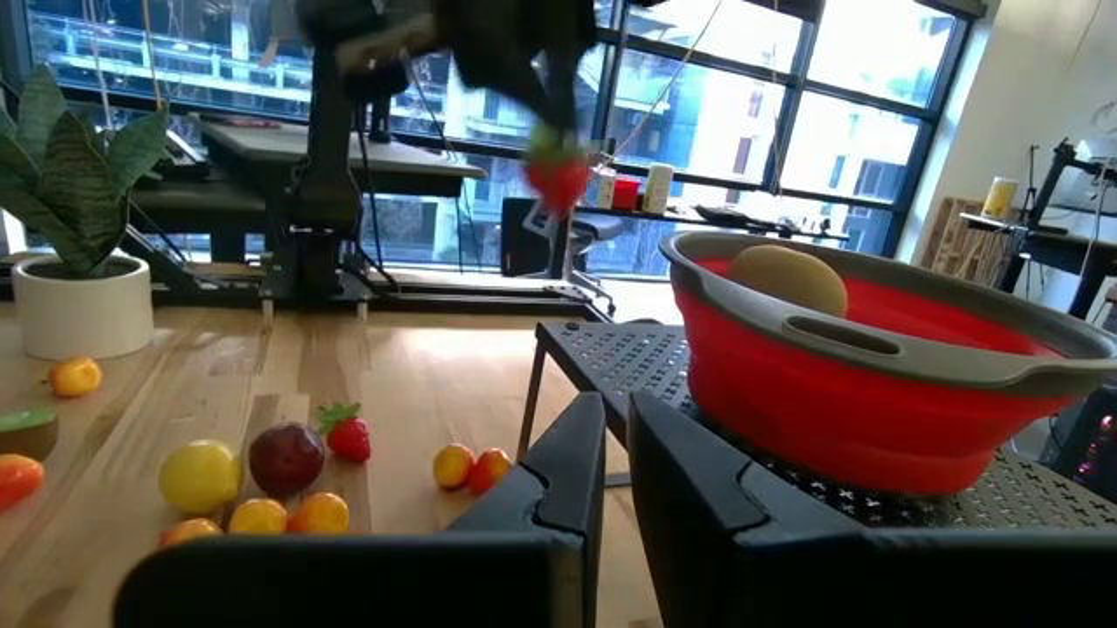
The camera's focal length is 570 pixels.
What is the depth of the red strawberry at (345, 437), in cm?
44.8
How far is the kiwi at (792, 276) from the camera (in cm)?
29.0
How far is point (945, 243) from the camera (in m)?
4.107
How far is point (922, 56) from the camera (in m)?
4.018
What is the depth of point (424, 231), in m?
3.491
